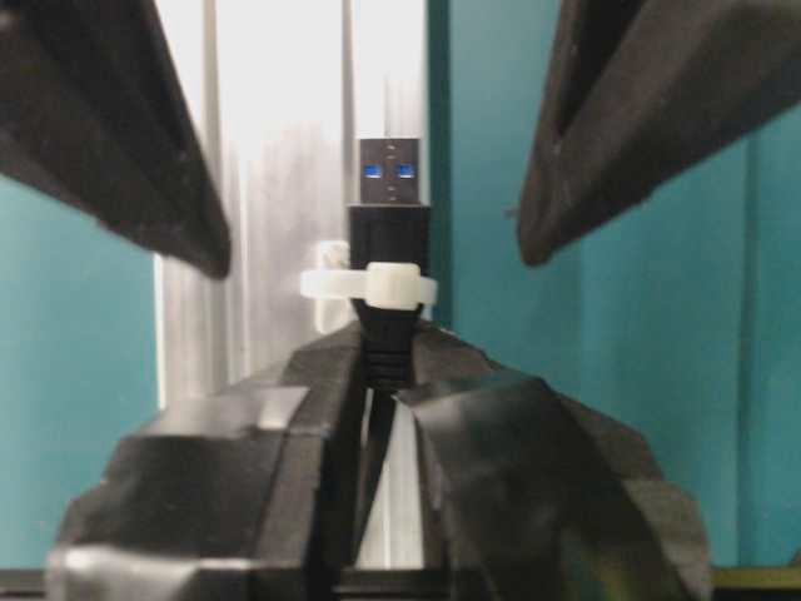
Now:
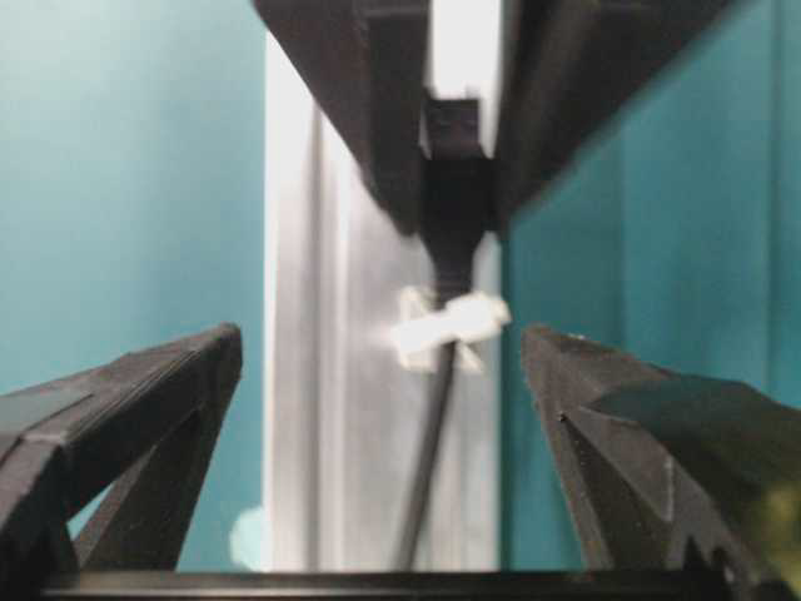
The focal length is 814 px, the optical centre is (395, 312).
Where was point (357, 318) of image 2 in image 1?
[287, 290]
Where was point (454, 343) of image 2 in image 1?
moved
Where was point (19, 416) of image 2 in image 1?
on the gripper
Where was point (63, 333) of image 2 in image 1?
out of view
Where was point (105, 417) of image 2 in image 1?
on the gripper
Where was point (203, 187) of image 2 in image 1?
hidden
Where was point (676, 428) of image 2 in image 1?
on the gripper
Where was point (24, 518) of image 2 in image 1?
on the gripper
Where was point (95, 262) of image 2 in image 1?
out of view
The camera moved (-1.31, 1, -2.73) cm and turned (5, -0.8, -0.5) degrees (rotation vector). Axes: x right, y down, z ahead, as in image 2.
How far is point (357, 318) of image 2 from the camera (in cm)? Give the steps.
Same point in image 1: (287, 290)
Lens distortion: small
Corrected for the turn = (287, 290) rotated by (-5, 0.8, 0.5) degrees = (298, 360)
Shift in x = 298 − 357 = -59 px
Pixels from centre = 298 − 395 = -97 px
Depth = (focal length × move right − pixels from centre × move ahead) / shift = (814 × (-1.31) − (-97) × (-2.73)) / (-59) = (-1066.34 − 264.81) / (-59) = -1331.15 / (-59) = 22.6 cm
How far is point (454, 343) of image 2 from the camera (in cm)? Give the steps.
Same point in image 1: it moved, so can't triangulate
Depth ≈ 17.5 cm
